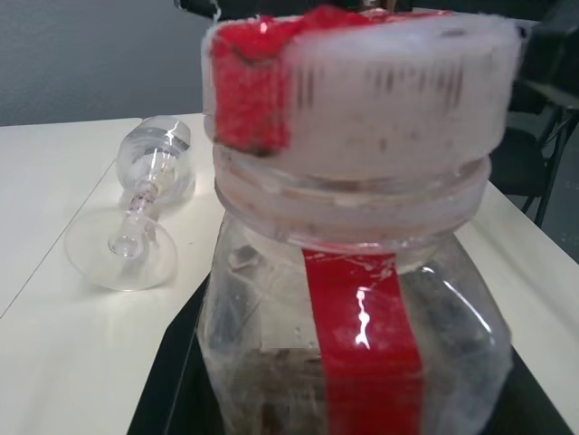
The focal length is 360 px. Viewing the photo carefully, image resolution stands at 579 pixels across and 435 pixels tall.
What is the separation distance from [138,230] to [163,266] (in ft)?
0.146

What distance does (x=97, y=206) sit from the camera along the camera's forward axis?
1.050 feet

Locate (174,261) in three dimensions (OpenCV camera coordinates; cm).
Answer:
(-8.4, 3.2, 26.0)

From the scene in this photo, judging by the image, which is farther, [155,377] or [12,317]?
[12,317]

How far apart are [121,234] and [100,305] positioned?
6.5 cm

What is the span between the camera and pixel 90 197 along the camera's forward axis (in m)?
0.335

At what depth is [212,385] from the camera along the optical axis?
0.213ft

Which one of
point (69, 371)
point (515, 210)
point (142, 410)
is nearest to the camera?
point (142, 410)

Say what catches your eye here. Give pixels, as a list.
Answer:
- wine glass [137,217]

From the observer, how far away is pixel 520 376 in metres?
0.064

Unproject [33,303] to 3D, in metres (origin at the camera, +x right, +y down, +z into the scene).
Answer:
(-0.174, 0.058, 0.240)

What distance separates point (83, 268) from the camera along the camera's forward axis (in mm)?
258

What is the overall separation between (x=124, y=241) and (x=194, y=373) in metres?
0.240

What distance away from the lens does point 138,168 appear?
34.1cm

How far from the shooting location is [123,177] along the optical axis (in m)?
0.344

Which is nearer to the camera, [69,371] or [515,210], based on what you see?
[69,371]

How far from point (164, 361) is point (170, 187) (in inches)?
11.30

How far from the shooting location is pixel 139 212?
0.292 metres
